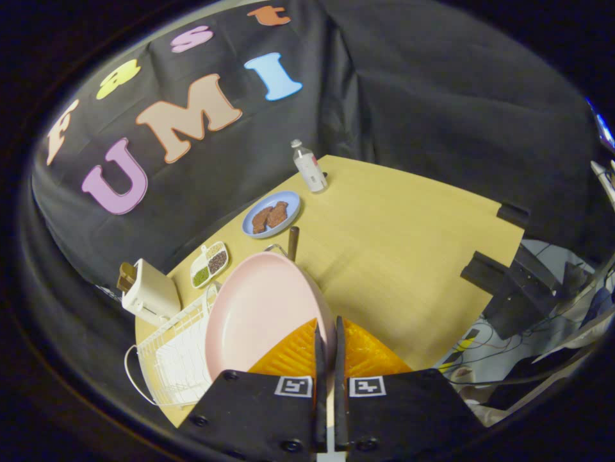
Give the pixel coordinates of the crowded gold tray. Not in view
Where in the image do you see the open table, and how far from the camera (in cm)? (405, 237), 37.3cm
Could you estimate how far the spot at (352, 137) is from the camera? Give it in cm. 86.4cm
Give the pixel coordinates of the pink plate. (258, 308)
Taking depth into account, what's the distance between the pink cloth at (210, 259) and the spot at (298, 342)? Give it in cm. Pink cloth not visible
